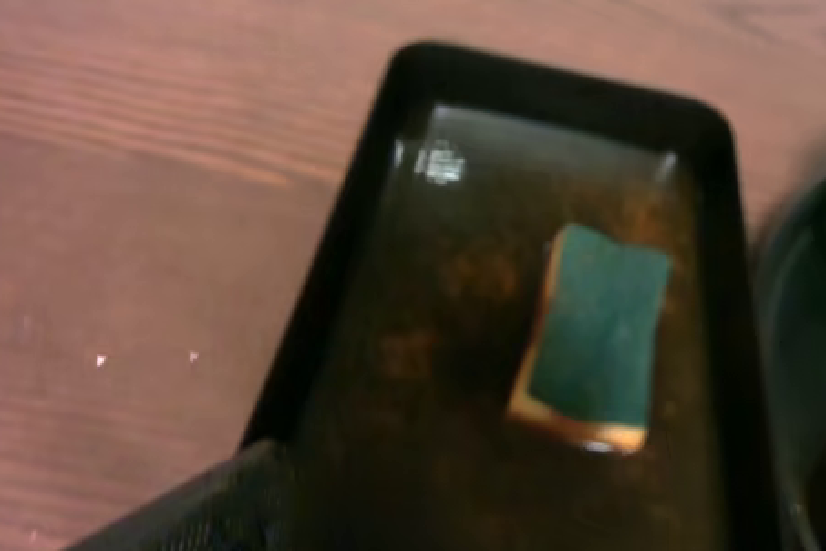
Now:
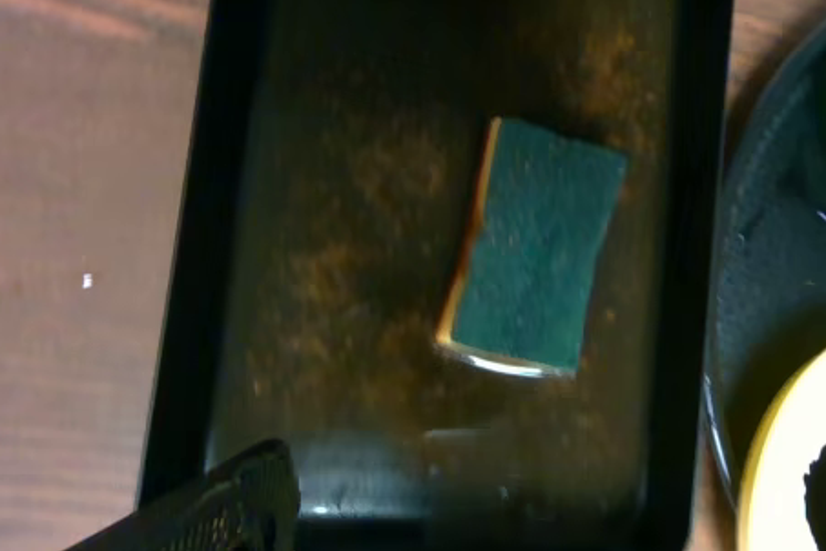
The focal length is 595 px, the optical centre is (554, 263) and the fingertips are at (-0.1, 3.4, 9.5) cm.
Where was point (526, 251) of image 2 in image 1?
[591, 327]
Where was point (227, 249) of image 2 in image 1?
[327, 327]
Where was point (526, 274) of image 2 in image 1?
[592, 345]
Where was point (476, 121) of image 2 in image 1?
[541, 246]
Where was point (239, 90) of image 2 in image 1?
[359, 210]
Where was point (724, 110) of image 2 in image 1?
[746, 246]
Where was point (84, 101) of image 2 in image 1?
[238, 224]
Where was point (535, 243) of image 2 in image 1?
[598, 322]
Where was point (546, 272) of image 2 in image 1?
[609, 345]
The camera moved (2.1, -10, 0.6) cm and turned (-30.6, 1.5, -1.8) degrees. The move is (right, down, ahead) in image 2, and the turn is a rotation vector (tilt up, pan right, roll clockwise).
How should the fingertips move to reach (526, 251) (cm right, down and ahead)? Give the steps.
Same point in image 1: (591, 327)
Lens distortion: small
Corrected for the turn = (591, 327) rotated by (30.6, -1.5, 1.8) degrees = (581, -6)
Disparity in y = -6 - 251 = -257 px
Pixels from centre = -6 - 263 = -269 px
Depth = (focal length * move down - pixels from centre * move ahead) / disparity = (595 * (-10) - (-269) * 0.6) / (-257) = (-5950 - (-161.4)) / (-257) = -5788.6 / (-257) = 22.5 cm
Right of the camera = (x - centre x) * depth / focal length = (526 - 554) * 22.5 / 595 = -1.1 cm
Down from the camera = (y - centre y) * depth / focal length = (251 - 263) * 22.5 / 595 = -0.5 cm
From the fingertips = (right, down, depth) - fingertips = (-1.1, -0.5, 22.5) - (-0.1, 3.4, 9.5) = (-1.0, -3.9, 13.0) cm
Between the fingers? no
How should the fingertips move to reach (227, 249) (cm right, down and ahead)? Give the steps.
Same point in image 1: (327, 327)
Lens distortion: small
Corrected for the turn = (327, 327) rotated by (30.6, -1.5, 1.8) degrees = (289, -18)
Disparity in y = -18 - 249 = -267 px
Pixels from centre = -18 - 263 = -281 px
Depth = (focal length * move down - pixels from centre * move ahead) / disparity = (595 * (-10) - (-281) * 0.6) / (-267) = (-5950 - (-168.6)) / (-267) = -5781.4 / (-267) = 21.7 cm
Right of the camera = (x - centre x) * depth / focal length = (227 - 554) * 21.7 / 595 = -11.9 cm
Down from the camera = (y - centre y) * depth / focal length = (249 - 263) * 21.7 / 595 = -0.5 cm
From the fingertips = (right, down, depth) - fingertips = (-11.9, -0.5, 21.7) - (-0.1, 3.4, 9.5) = (-11.8, -3.9, 12.2) cm
Between the fingers? no
